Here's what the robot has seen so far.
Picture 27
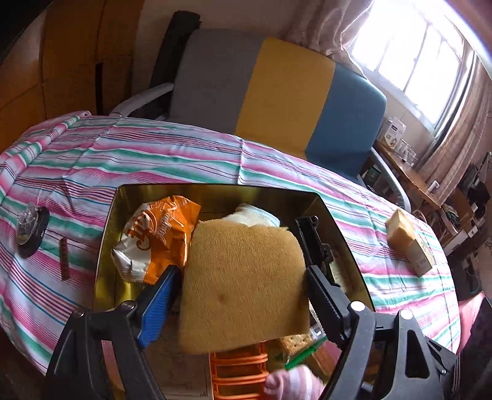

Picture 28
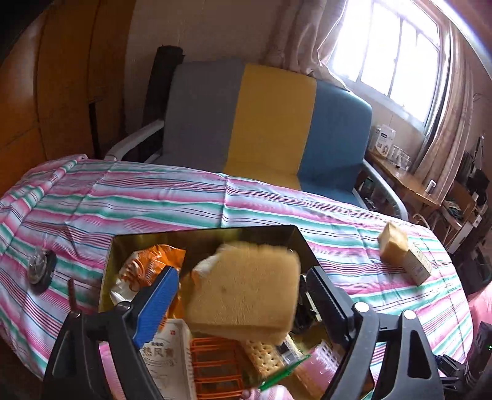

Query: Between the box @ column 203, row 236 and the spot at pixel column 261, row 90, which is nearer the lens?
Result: the box @ column 203, row 236
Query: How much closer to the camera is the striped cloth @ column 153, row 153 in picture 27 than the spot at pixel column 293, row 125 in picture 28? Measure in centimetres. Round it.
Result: 52 centimetres
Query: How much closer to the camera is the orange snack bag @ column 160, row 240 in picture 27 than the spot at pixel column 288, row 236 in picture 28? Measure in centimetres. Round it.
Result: 14 centimetres
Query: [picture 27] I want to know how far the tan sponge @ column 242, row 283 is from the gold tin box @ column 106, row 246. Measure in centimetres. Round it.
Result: about 14 centimetres
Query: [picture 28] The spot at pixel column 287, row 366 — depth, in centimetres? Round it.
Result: about 13 centimetres
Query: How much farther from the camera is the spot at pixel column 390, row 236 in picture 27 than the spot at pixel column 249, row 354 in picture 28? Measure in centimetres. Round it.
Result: 19 centimetres
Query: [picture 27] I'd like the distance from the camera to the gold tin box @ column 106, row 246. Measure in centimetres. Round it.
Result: about 14 centimetres
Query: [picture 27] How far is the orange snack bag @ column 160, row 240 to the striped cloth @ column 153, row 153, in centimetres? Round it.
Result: about 23 centimetres
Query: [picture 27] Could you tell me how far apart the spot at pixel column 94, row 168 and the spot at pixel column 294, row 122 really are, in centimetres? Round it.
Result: about 85 centimetres
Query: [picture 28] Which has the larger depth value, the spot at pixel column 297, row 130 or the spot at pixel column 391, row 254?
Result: the spot at pixel column 297, row 130
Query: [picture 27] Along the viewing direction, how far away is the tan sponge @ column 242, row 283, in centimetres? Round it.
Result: about 9 centimetres
